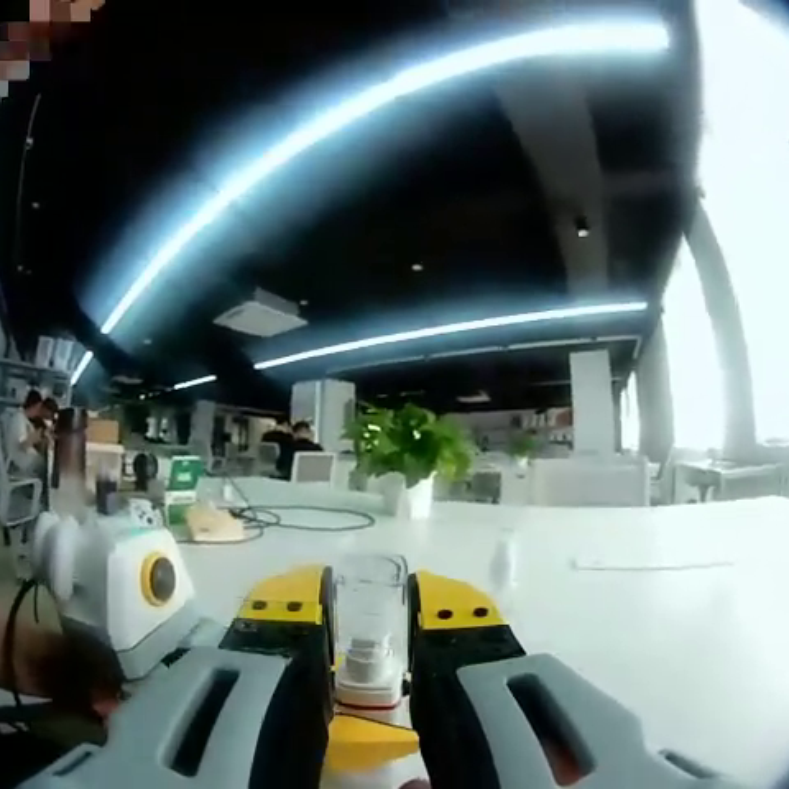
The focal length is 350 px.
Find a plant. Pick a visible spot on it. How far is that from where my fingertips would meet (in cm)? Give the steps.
Where the fingertips would meet: pixel (414, 548), depth: about 12.8 cm
Plant: pixel (413, 442), depth: about 88.3 cm
Ahead = object depth - fingertip depth = 88.3 - 12.8 = 75.5 cm
Right of the fingertips: about 6.0 cm
Down from the fingertips: about 3.8 cm
Distance = sqrt(ahead^2 + right^2 + down^2) = sqrt(75.5^2 + 6.0^2 + 3.8^2) = 75.8 cm
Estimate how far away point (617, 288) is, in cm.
297.8
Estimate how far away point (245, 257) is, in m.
2.861
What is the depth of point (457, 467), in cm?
92.9
